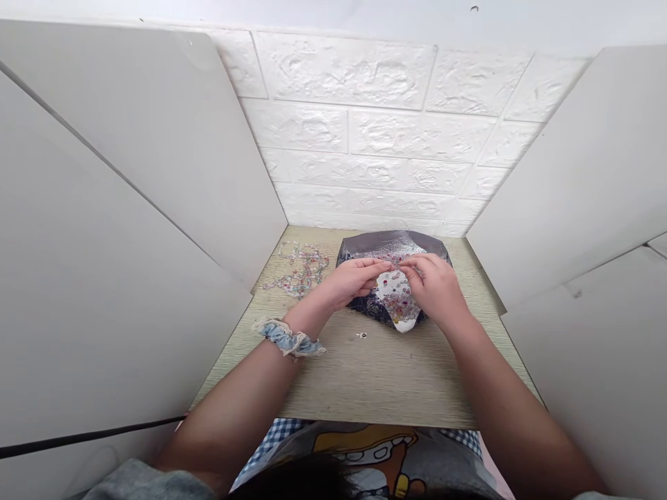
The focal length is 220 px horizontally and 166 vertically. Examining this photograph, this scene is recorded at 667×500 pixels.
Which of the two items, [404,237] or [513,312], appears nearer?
[513,312]

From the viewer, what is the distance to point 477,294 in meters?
0.34

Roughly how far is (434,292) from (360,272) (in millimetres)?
93

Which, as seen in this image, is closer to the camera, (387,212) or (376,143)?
(376,143)

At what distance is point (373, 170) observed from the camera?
1.184 ft

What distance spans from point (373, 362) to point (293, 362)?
108mm

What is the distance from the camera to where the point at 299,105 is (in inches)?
11.77

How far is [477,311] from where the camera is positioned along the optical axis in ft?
1.07

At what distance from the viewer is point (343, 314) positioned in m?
0.34

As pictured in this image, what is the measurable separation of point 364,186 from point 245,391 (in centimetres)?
39.2

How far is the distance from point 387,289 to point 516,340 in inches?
8.16

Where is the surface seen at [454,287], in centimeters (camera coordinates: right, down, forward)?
(14.4, 5.9, 24.4)

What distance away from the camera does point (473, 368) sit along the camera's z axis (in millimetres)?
212

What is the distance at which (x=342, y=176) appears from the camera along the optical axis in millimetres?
382

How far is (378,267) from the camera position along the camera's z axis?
0.28 m

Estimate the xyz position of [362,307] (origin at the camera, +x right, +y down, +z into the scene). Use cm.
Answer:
(4.3, 11.3, 32.8)

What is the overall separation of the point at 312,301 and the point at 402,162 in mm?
302

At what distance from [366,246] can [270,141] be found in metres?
0.27

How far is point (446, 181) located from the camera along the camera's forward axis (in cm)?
35.0

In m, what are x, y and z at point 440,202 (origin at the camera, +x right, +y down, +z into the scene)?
(0.200, -0.118, 0.389)
